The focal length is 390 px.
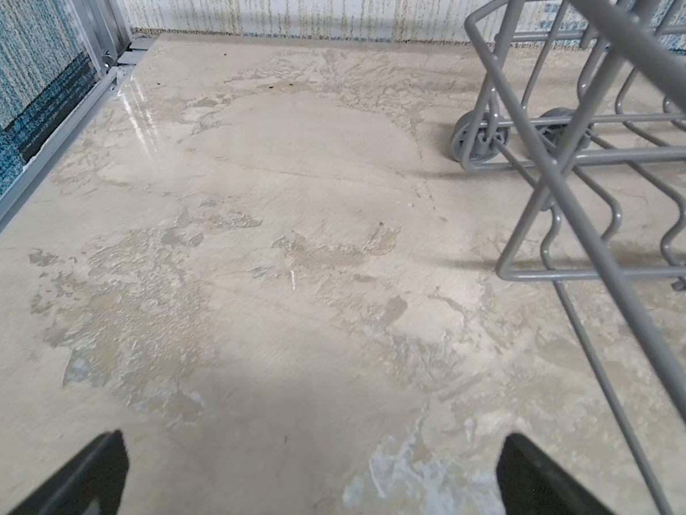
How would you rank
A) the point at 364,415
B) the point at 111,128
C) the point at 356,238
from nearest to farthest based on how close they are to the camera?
the point at 364,415
the point at 356,238
the point at 111,128

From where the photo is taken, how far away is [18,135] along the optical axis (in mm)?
313

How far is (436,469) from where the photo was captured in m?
0.164

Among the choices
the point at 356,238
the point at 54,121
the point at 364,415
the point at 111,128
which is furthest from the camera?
the point at 54,121

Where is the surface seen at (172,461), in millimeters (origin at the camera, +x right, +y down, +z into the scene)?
(-71, 78, 159)

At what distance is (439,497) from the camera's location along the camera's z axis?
159 mm

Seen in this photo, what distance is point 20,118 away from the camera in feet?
1.026

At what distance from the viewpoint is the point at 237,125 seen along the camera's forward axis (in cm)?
28.9

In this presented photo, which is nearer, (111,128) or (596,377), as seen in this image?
(596,377)

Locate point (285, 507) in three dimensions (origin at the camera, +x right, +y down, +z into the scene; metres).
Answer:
(-0.023, 0.090, 0.153)

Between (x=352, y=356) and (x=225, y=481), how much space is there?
73 millimetres

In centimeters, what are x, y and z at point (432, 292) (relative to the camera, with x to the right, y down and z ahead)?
(4.6, 1.7, 21.1)

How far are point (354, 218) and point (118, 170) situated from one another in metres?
0.169

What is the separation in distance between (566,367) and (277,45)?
338 millimetres

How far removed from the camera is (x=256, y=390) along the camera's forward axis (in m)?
0.177

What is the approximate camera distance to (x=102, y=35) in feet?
1.234

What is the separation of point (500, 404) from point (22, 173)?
39.7cm

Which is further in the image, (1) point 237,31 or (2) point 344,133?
(1) point 237,31

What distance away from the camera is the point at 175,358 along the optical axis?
183 mm

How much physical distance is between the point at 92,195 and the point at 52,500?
0.225m

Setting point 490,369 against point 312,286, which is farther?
point 312,286

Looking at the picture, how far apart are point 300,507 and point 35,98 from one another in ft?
1.288

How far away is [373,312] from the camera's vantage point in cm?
20.3
